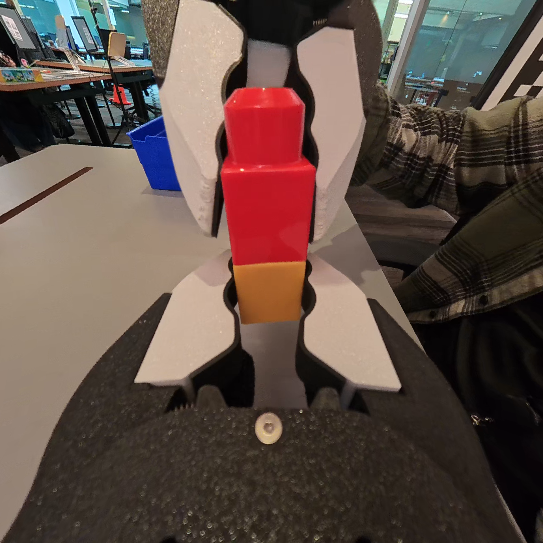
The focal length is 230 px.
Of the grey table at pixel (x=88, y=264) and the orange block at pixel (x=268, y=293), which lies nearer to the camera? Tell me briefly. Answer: It looks like the orange block is nearer.
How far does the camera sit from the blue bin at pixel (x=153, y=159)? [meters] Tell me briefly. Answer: Around 0.424 meters.
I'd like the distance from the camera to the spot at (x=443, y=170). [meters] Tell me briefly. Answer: Depth: 0.332 meters.
